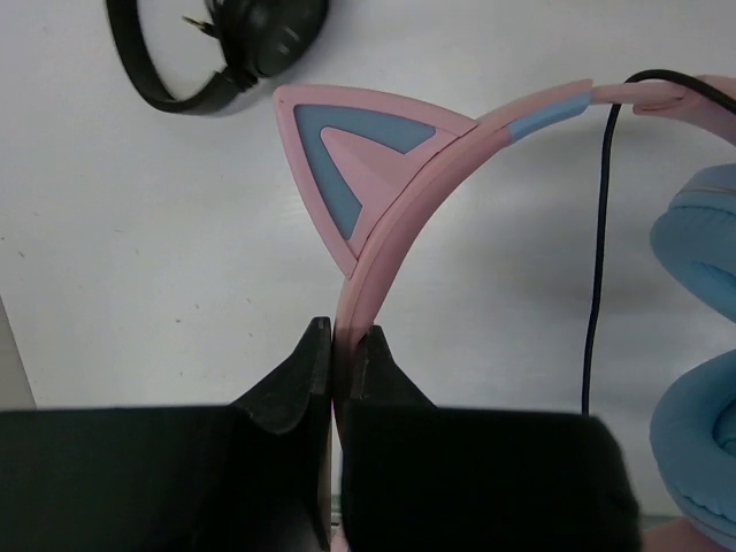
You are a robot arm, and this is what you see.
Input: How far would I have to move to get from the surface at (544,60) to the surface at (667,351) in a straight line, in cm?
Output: 19.3
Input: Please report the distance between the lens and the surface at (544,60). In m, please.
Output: 0.264
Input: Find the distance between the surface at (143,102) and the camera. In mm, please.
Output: 352
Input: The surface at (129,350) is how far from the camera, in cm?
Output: 41.2
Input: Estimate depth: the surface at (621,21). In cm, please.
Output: 24.9
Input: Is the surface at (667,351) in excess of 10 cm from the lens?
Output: Yes.
